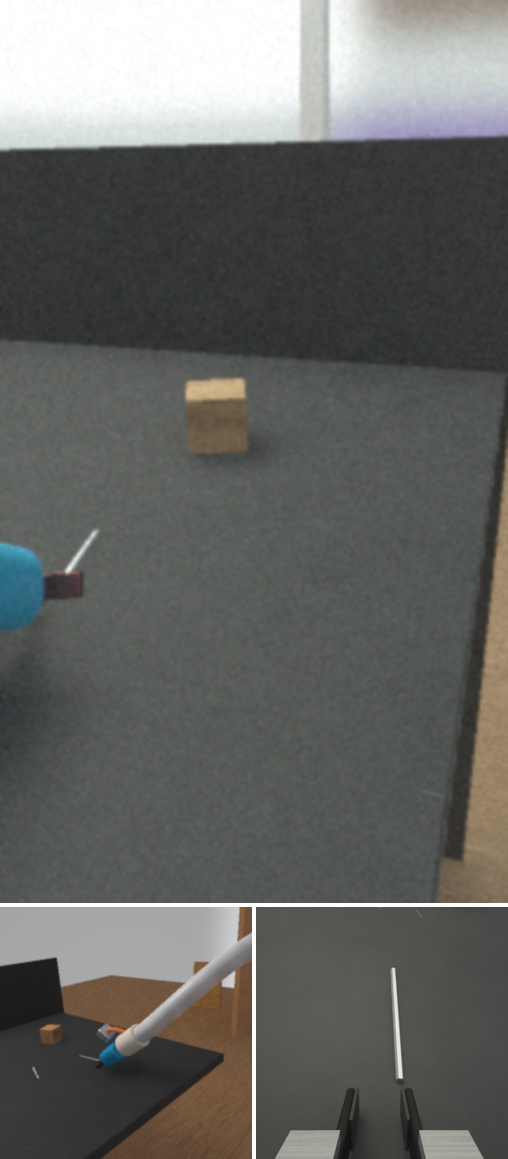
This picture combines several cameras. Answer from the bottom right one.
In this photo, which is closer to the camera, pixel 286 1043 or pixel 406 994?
pixel 286 1043

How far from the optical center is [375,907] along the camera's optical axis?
213 mm

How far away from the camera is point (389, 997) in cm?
14.4

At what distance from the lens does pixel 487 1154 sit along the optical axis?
0.097 meters

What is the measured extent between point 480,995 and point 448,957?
44 millimetres

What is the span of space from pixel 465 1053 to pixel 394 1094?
0.050 meters

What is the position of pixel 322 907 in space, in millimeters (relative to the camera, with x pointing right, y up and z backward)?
(-52, 110, -196)

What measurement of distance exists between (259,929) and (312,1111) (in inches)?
5.55

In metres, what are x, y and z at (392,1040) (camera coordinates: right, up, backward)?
(0.006, -0.004, -0.124)

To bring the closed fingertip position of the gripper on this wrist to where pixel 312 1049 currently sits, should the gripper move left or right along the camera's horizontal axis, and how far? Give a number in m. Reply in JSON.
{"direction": "left", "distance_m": 0.034}

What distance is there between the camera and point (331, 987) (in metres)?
0.140

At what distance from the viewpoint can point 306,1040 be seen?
0.115 m

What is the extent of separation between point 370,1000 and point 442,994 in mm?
52

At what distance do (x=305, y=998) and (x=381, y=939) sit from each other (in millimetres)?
87

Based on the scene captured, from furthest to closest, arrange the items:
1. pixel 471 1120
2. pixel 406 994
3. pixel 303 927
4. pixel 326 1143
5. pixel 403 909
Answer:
pixel 403 909 → pixel 303 927 → pixel 406 994 → pixel 471 1120 → pixel 326 1143

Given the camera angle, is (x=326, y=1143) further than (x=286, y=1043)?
No

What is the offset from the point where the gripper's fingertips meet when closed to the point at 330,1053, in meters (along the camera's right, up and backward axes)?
(-0.025, 0.018, -0.018)

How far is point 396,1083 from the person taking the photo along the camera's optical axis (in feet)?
0.358

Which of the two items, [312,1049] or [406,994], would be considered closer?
[312,1049]

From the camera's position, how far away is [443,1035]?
0.436 ft

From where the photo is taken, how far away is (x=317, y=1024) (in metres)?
0.122

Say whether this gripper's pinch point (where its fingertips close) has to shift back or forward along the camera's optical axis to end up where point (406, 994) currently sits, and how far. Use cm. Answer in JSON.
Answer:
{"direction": "forward", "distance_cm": 5.4}

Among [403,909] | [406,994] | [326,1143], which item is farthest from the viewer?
[403,909]

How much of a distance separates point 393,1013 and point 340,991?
0.036m

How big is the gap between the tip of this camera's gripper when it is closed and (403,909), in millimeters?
199

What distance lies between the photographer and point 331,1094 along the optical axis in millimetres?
101

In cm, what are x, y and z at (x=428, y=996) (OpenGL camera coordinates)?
(3.2, 2.5, -15.1)
